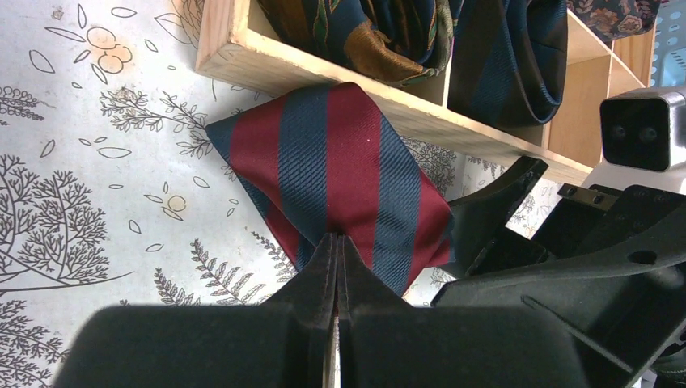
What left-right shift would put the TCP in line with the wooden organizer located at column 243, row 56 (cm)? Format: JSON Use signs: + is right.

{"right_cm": -3.6}

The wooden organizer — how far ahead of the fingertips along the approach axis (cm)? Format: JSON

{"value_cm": 4.3}

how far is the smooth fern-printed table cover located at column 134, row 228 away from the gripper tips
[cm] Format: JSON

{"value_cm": 8.7}

